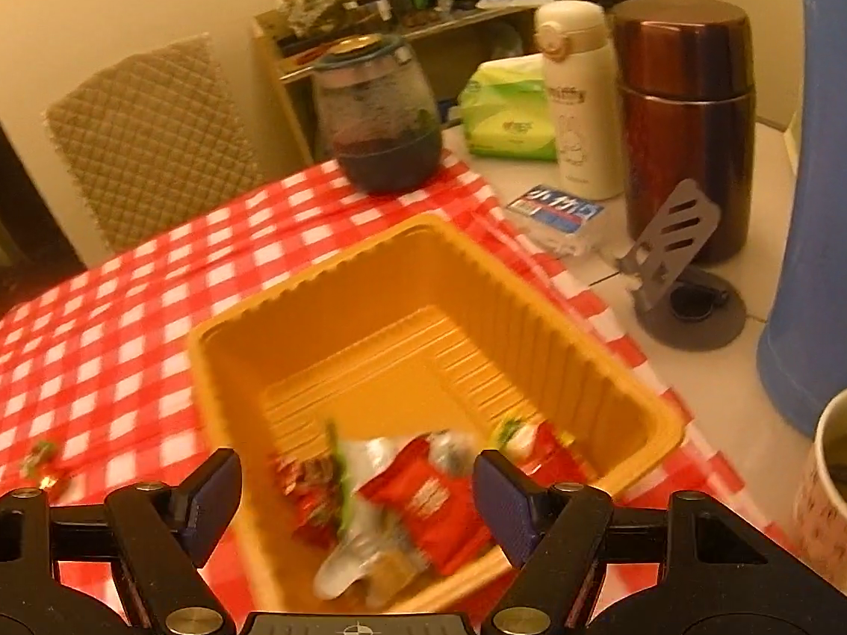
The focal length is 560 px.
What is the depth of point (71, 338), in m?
0.590
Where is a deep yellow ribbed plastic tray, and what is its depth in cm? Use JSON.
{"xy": [405, 333], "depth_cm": 43.0}
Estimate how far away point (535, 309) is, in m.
0.319
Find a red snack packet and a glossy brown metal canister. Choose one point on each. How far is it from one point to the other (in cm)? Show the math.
Red snack packet: at (435, 506), depth ≈ 26.2 cm
Glossy brown metal canister: at (684, 54), depth ≈ 29.2 cm
Offset in the image plane ≈ 32.3 cm
Depth offset = 29.2 - 26.2 = 3.0 cm
Total distance = √(offset in the image plane² + depth offset²) = √(32.3² + 3.0²) = 32.4 cm
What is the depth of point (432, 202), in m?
0.563
